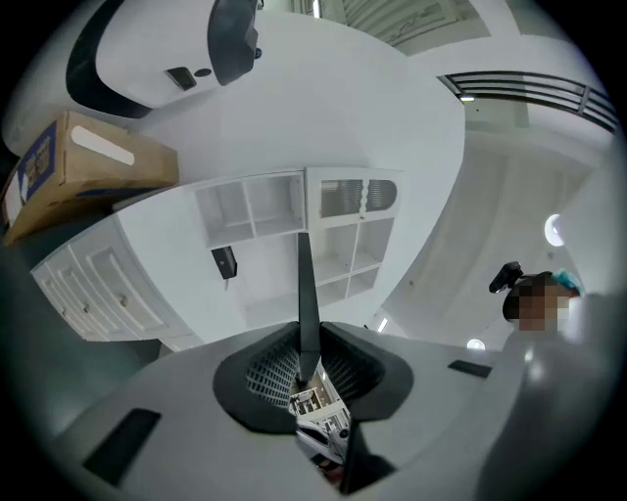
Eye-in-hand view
pixel x=379, y=176 z-depth: 70.3 centimeters.
more distant of pixel x=393, y=315 / pixel x=193, y=172: Pixel x=393, y=315.
true distance pixel x=432, y=242 to pixel x=379, y=176: 275.1 centimeters.
pixel x=365, y=131 depth estimate: 80.6 centimeters.
pixel x=279, y=155 observed depth: 71.6 centimeters.
nearest to cam (pixel x=324, y=186|pixel x=432, y=242): Pixel x=324, y=186.
distance between pixel x=279, y=155 and pixel x=365, y=131: 61.3 centimeters.
